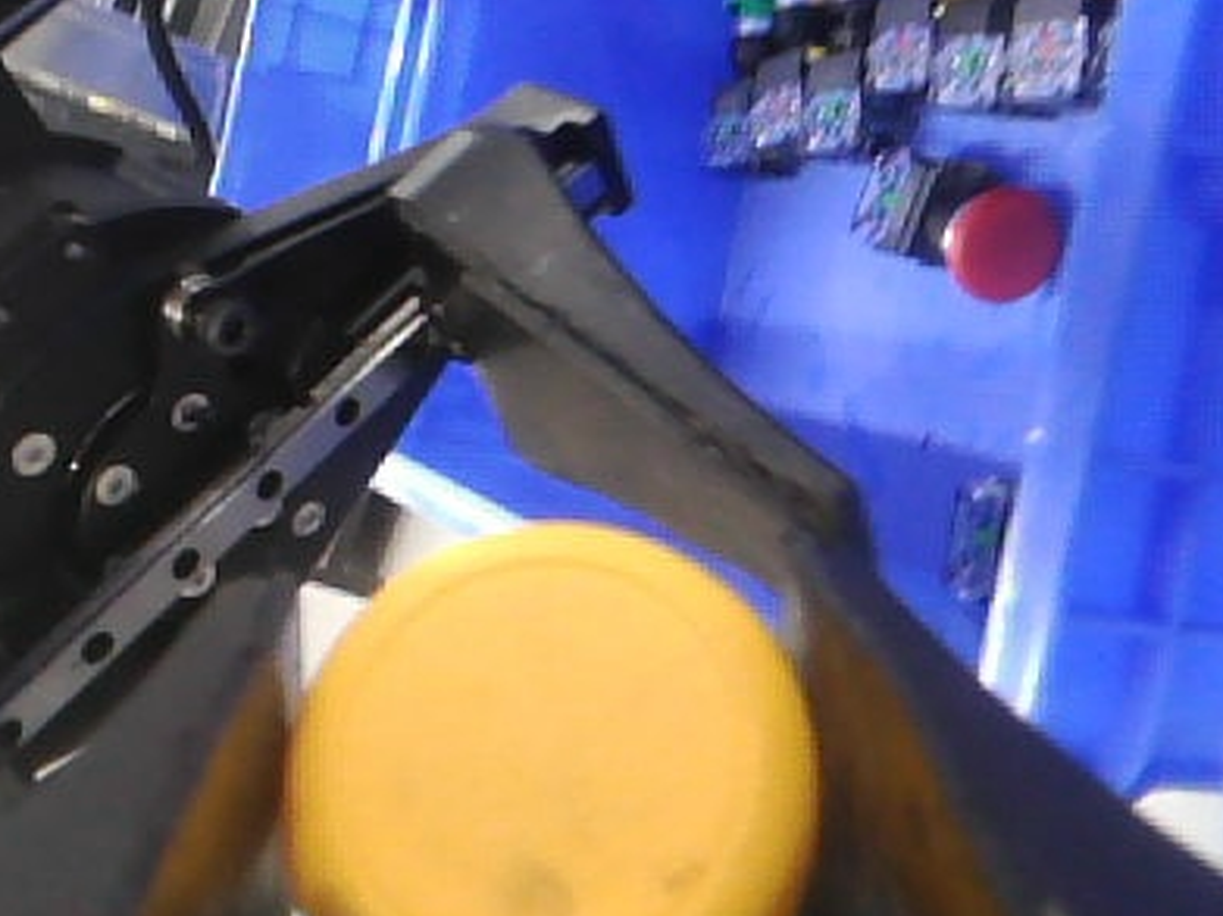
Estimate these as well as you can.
**Question:** Quick one: is the red button at x=1005, y=236 under 5 cm wide?
**Answer:** yes

**Question:** How far is the red button at x=1005, y=236 away from the yellow button at x=555, y=773, in centimeters? Leave out the unit.
**Answer:** 41.8

**Question:** What's the camera depth reading for the yellow button at x=555, y=773, in centimeters? Leave out the unit.
**Answer:** 10.5

**Question:** distance camera the red button at x=1005, y=236
Report lengths in centimeters. Leave out the unit.
**Answer:** 49.1

